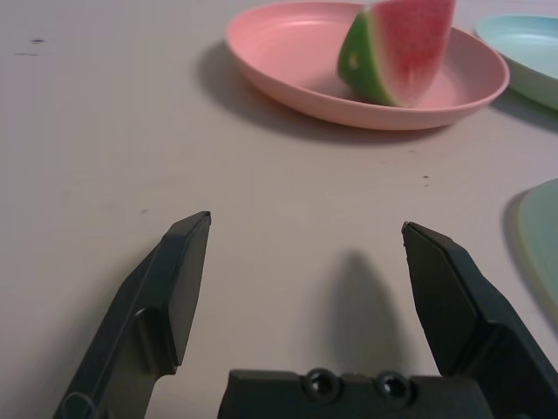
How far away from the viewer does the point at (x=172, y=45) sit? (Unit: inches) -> 11.4 in
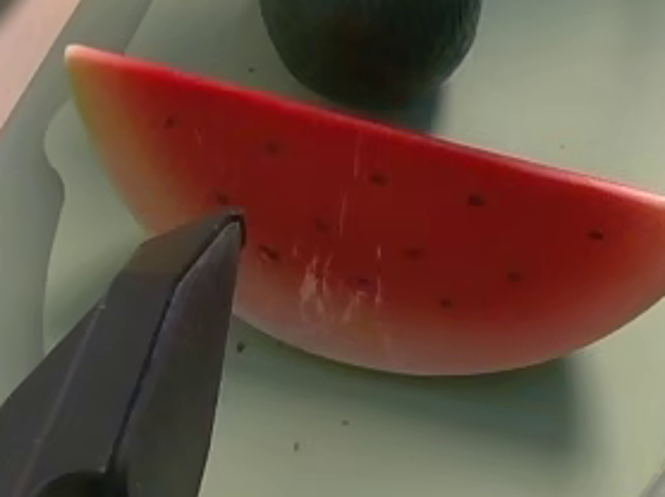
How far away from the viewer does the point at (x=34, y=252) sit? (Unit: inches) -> 9.7 in
